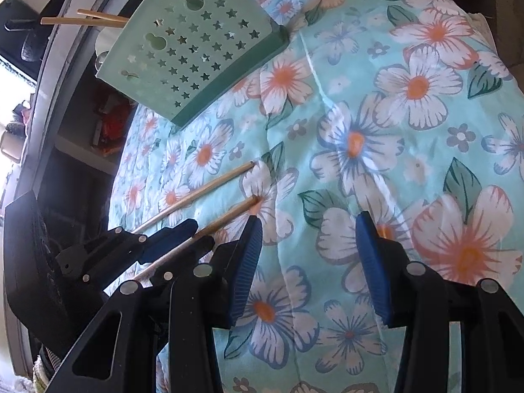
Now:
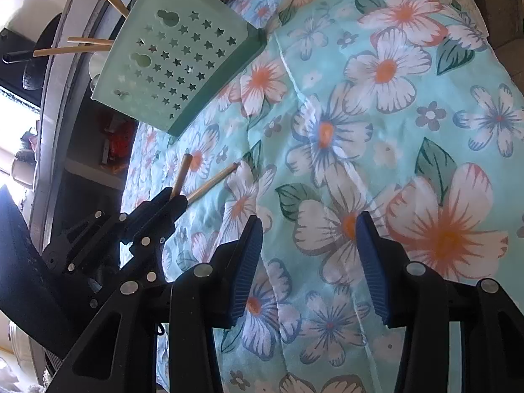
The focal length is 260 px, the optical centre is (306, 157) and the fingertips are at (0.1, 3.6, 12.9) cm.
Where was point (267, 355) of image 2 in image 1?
[279, 363]
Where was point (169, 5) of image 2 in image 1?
out of view
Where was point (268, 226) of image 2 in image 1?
[288, 232]
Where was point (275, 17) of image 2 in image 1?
[300, 16]
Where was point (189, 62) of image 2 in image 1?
[206, 50]
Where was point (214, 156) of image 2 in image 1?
[227, 152]
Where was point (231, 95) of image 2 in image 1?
[249, 90]
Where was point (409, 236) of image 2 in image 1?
[434, 250]
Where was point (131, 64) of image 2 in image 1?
[145, 45]
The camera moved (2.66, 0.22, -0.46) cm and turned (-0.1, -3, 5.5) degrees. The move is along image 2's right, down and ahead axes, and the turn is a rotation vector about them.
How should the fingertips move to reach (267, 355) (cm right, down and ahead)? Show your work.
In image 1: (279, 363)
Lens distortion: too large to triangulate
Depth ≈ 12.9 cm
Right of the camera ≈ -2.5 cm
Down from the camera ≈ 12.6 cm
Offset = (right, down, depth) − fingertips = (-2.5, 12.6, 12.9) − (0.1, 3.6, 12.9) = (-2.6, 9.0, 0.0) cm
If I closed now, would that point be between the fingertips? no
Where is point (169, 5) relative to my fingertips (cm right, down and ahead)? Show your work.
In image 1: out of view, so can't triangulate
Depth ≈ 19.0 cm
Right of the camera ≈ -13.0 cm
Down from the camera ≈ -14.5 cm
Offset = (right, down, depth) − fingertips = (-13.0, -14.5, 19.0) − (0.1, 3.6, 12.9) = (-13.1, -18.1, 6.1) cm
If I closed now, would that point be between the fingertips? no
